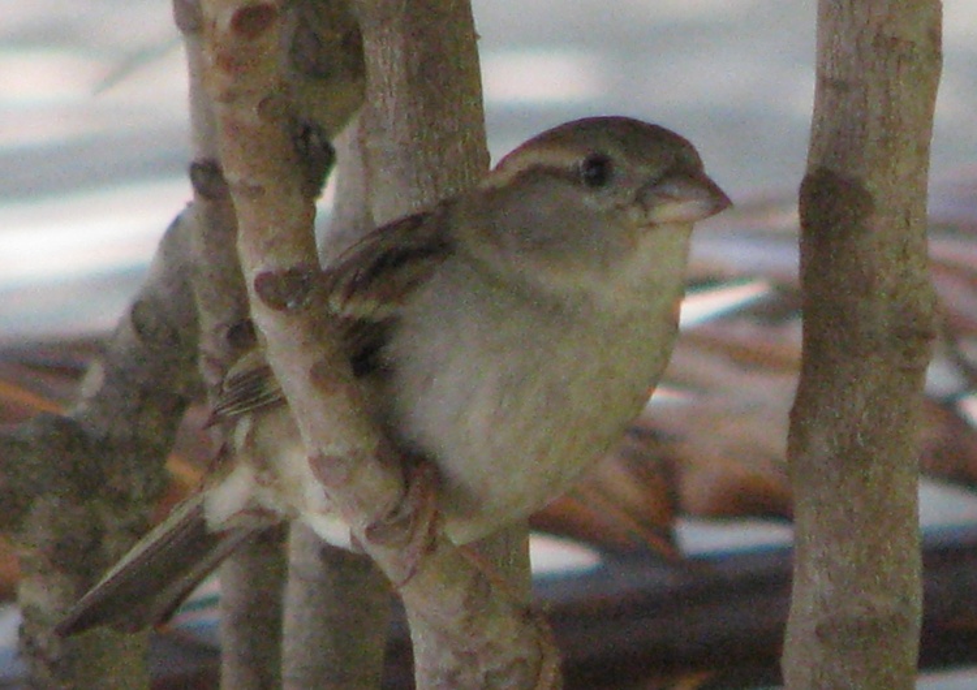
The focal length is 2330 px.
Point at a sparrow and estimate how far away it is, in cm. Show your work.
Location: (464, 352)
Edge pixels: (63, 633), (704, 175)
Apparent size = √((704 - 63)² + (633 - 175)²) = 788 px
Physical size ≈ 14.0 cm
Depth = focal length × physical size / apparent size = 2330 × 14.0 / 788 = 41.4 cm
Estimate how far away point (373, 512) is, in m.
0.359
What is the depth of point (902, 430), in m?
0.376
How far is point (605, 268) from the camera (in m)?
0.413
